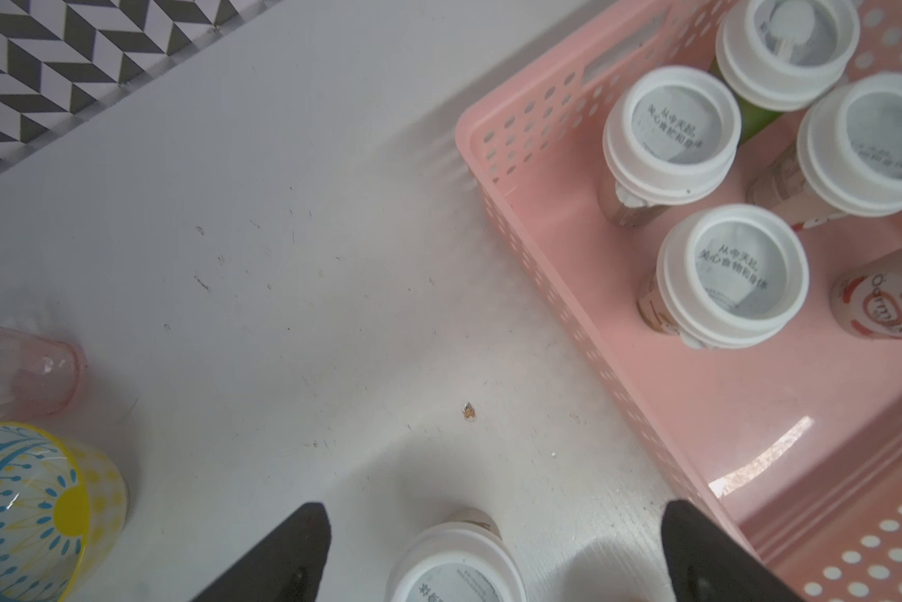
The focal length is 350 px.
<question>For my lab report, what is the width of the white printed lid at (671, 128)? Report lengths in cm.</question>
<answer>6.9 cm</answer>
